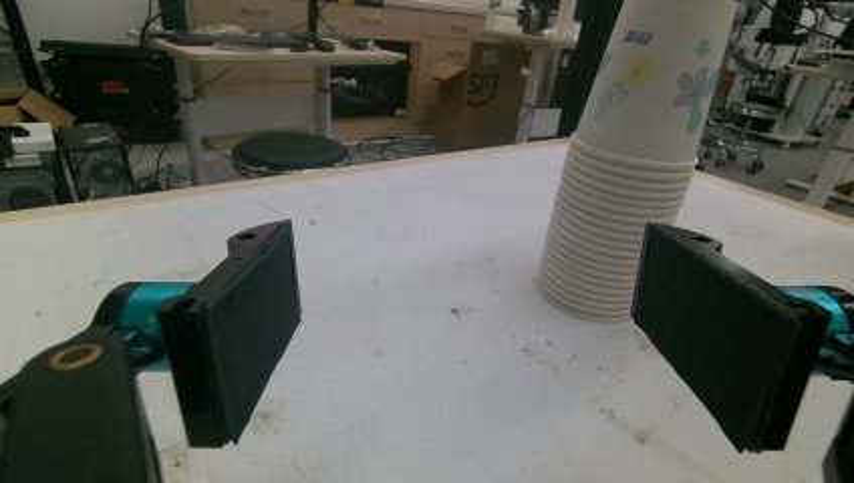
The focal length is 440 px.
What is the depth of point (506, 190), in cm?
47.6
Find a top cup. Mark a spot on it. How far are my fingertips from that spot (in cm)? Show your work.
Where the fingertips would meet: at (464, 269), depth ≈ 11.4 cm
Top cup: at (641, 121), depth ≈ 22.7 cm
Forward = object depth - fingertip depth = 22.7 - 11.4 = 11.3 cm
Right of the fingertips ≈ 10.2 cm
Down from the fingertips ≈ -7.0 cm
Total distance = √(forward² + right² + down²) = √(11.3² + 10.2² + (-7.0)²) = 16.8 cm
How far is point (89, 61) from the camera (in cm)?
198.9
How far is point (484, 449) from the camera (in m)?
0.188
